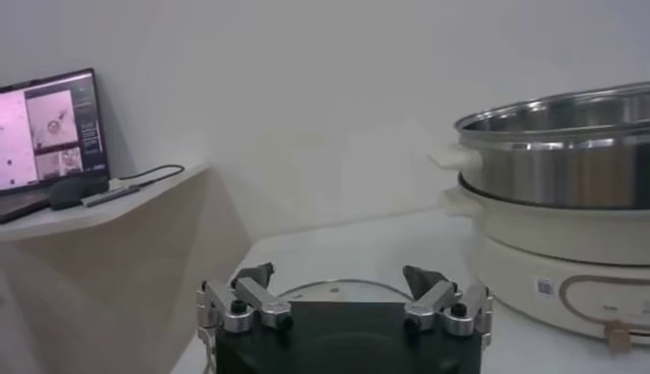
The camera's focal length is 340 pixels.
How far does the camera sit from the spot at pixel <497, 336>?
373 mm.
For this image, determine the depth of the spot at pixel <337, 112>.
716 mm.
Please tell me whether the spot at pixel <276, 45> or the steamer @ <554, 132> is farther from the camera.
The spot at pixel <276, 45>.
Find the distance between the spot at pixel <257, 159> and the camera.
758 mm.
